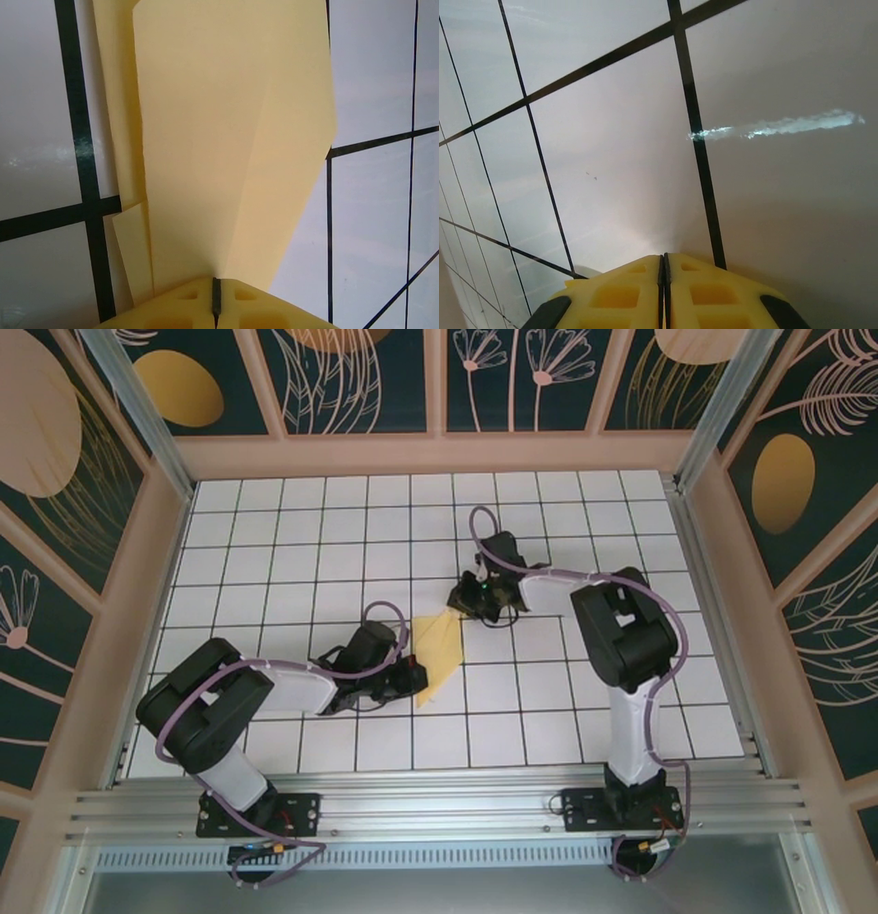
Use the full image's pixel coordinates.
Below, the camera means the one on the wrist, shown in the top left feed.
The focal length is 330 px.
In this photo, of the folded paper seen at <229, 135> and the surface at <76, 325>, the one closer to the camera is the surface at <76, 325>.
The range offset of the surface at <255, 227> beyond the surface at <100, 7> is 3.7 centimeters.
Between the surface at <18, 125> and the surface at <302, 180>, the one lying at greater depth is the surface at <302, 180>.
The distance from the camera to the surface at <195, 293> comes out to 8.0 centimeters.
Measured from the camera, the surface at <47, 216> is 6.4 centimeters away.
